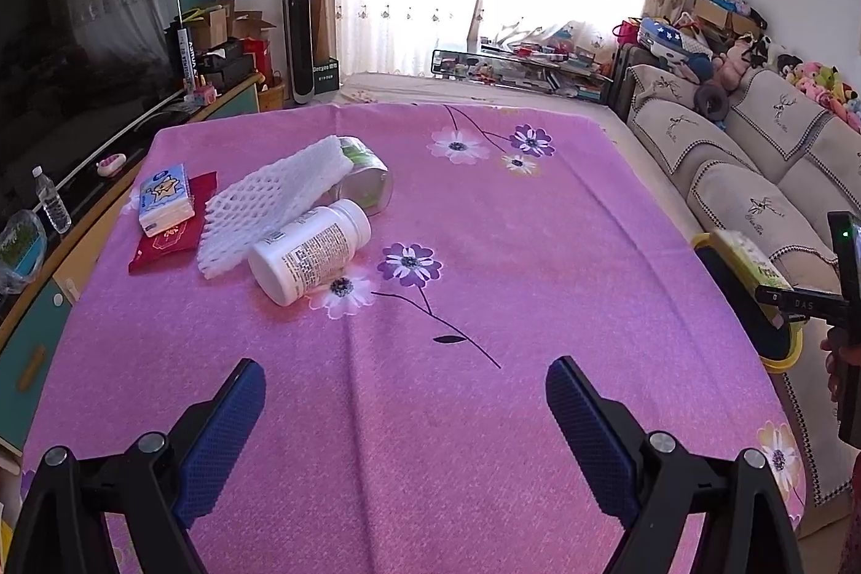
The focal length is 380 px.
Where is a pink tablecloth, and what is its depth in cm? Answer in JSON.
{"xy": [405, 474], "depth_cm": 17.7}
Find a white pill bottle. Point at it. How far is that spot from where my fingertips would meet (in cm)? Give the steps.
Where the fingertips would meet: at (399, 362), depth ≈ 13.1 cm
White pill bottle: at (310, 252), depth ≈ 23.7 cm
Ahead = object depth - fingertip depth = 23.7 - 13.1 = 10.6 cm
Right of the fingertips ≈ -5.8 cm
Down from the fingertips ≈ -4.2 cm
Distance = sqrt(ahead^2 + right^2 + down^2) = sqrt(10.6^2 + (-5.8)^2 + (-4.2)^2) = 12.8 cm
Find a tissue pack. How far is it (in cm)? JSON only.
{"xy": [165, 200], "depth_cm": 28.9}
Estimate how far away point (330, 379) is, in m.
0.216
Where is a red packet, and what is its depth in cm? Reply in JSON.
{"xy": [171, 240], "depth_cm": 29.1}
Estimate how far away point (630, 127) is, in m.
1.888
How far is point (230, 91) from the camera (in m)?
1.598
